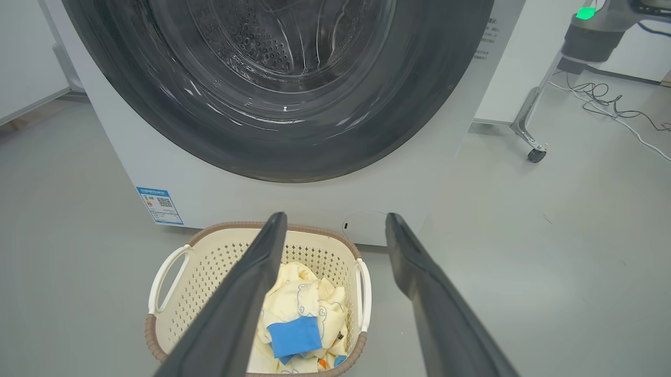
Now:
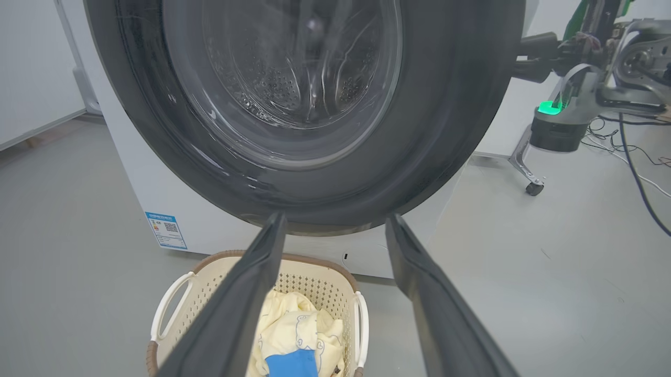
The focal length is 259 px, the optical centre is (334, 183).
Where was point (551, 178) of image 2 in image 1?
[554, 145]
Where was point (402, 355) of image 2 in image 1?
[404, 320]
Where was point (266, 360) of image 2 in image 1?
[268, 328]
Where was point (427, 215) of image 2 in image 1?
[429, 180]
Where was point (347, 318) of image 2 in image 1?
[349, 286]
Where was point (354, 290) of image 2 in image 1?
[355, 257]
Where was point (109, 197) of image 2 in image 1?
[100, 176]
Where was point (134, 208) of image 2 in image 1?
[127, 186]
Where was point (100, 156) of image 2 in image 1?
[88, 135]
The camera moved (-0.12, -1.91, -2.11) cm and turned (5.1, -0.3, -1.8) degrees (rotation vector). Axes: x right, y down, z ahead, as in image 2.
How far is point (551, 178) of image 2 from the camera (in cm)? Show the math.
Match in image 1: (554, 145)
Lens distortion: too large to triangulate
Estimated depth: about 113.9 cm
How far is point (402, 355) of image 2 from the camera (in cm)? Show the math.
Match in image 1: (404, 320)
Lens distortion: small
With the camera's turn undone = (404, 320) rotated by (-5.1, 0.3, 1.8) degrees = (404, 354)
Shift in x = 404 - 402 = 2 px, too small to triangulate
Estimated depth: about 48.7 cm
